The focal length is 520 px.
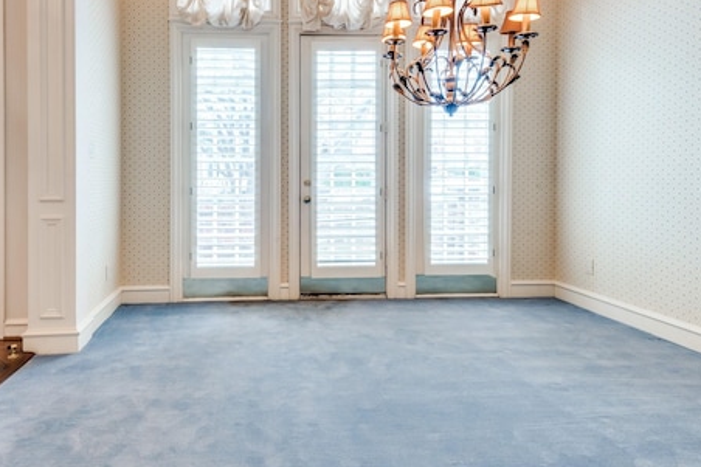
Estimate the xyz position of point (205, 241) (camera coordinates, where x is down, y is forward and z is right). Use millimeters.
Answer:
(67, 4876, -1380)

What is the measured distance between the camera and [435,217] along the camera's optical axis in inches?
202

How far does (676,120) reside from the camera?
12.1ft

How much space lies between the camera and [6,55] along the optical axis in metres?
3.44

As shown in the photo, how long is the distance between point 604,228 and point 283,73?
127 inches

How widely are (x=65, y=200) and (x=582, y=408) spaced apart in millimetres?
3322

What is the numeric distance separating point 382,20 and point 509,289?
9.59ft

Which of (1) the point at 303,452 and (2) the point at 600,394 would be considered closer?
(1) the point at 303,452

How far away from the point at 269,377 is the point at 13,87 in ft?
8.72

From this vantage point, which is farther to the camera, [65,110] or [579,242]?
[579,242]

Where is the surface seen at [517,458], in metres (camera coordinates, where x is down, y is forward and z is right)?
(0.91, 2.17, 0.67)

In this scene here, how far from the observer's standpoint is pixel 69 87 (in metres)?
3.33

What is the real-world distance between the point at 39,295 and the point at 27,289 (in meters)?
0.29

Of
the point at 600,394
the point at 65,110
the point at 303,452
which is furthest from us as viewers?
the point at 65,110

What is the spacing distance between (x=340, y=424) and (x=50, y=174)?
2502mm

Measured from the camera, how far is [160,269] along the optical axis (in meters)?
4.86

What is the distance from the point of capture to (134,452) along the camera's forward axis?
218 centimetres

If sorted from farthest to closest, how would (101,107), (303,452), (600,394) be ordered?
(101,107) > (600,394) > (303,452)

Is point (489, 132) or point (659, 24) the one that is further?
point (489, 132)

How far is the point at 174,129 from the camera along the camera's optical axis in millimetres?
4740

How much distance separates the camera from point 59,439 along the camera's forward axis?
7.45 ft

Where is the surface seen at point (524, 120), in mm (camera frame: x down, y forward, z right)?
(-1137, 5132, 1738)

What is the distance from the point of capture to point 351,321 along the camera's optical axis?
4.27m
